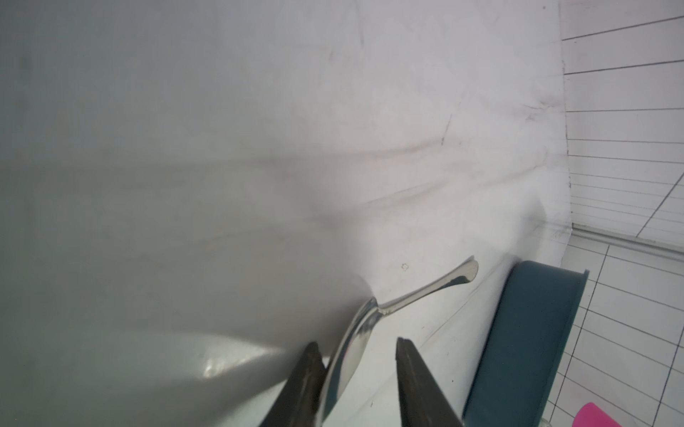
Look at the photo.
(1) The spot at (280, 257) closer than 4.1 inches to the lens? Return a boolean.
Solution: True
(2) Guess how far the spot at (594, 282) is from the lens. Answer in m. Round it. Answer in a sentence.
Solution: The spot at (594, 282) is at a depth of 0.69 metres.
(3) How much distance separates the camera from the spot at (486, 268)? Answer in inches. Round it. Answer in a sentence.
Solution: In this image, the depth of the spot at (486, 268) is roughly 9 inches.
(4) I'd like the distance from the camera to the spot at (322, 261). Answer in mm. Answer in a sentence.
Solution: The camera sees the spot at (322, 261) at a depth of 91 millimetres.
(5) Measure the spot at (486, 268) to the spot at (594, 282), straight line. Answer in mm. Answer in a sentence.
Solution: Taking depth into account, the spot at (486, 268) and the spot at (594, 282) are 734 millimetres apart.
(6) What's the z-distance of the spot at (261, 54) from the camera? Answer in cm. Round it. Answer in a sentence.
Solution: The spot at (261, 54) appears at a camera distance of 6 centimetres.
